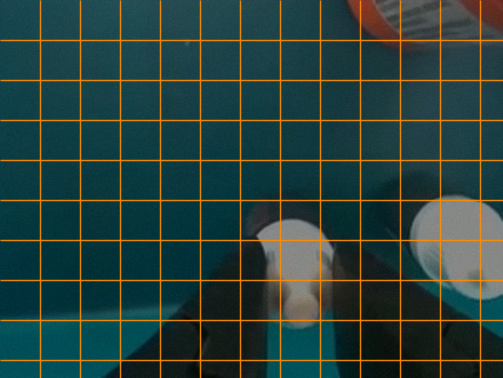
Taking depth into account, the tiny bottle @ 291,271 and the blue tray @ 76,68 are 2.8 inches apart.
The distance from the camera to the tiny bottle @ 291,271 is 4.0 inches.
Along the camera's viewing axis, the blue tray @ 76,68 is 5.3 inches out.
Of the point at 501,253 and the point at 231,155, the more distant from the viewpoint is the point at 231,155.
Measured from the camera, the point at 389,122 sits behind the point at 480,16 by 2.5 inches.
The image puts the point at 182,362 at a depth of 2.5 inches.
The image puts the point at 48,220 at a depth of 5.6 inches.
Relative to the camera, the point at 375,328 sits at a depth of 3.1 inches.
